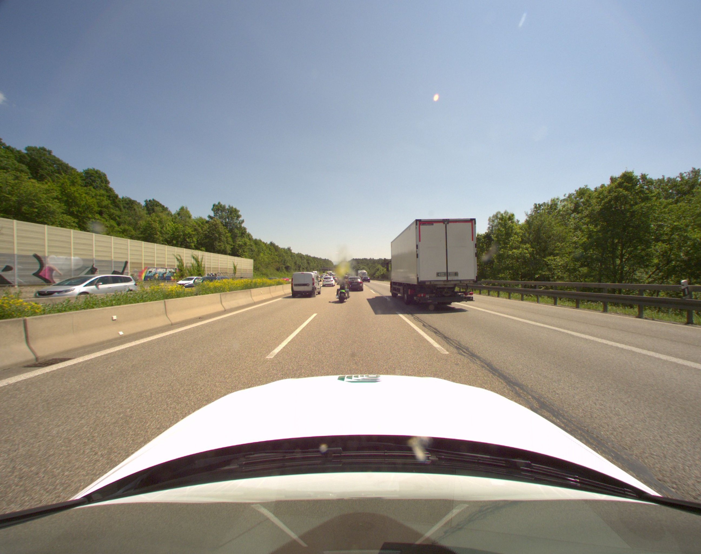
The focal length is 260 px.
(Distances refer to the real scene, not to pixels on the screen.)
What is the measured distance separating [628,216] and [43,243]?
42.9 metres

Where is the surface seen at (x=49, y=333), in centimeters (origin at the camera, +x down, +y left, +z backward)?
(115, 618, -529)

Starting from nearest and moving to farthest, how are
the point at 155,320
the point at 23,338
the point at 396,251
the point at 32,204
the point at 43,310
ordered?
the point at 23,338 < the point at 43,310 < the point at 155,320 < the point at 396,251 < the point at 32,204

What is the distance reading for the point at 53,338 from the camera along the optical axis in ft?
17.6

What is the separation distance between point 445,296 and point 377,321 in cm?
451

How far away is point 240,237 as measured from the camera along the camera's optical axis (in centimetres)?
7046

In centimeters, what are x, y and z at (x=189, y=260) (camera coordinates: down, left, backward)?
(-242, 2638, -4168)

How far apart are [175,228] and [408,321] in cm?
5816

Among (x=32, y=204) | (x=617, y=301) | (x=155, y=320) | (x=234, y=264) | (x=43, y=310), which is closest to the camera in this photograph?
(x=43, y=310)

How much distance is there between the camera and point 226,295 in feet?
41.2

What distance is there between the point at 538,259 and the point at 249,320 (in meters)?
27.9

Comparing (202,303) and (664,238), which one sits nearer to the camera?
(202,303)

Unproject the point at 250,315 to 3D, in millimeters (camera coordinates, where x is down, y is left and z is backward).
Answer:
(1613, 4268, -10629)

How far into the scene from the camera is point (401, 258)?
14684 mm

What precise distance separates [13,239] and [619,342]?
35.0 metres

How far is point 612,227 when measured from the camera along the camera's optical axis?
712 inches

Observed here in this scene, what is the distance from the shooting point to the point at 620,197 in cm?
1643

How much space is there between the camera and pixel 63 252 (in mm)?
23416

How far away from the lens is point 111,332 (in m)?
6.47

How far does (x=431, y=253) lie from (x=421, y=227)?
117 cm

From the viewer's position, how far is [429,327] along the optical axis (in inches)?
310

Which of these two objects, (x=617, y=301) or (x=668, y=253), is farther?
(x=668, y=253)

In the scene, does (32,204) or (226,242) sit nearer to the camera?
(32,204)
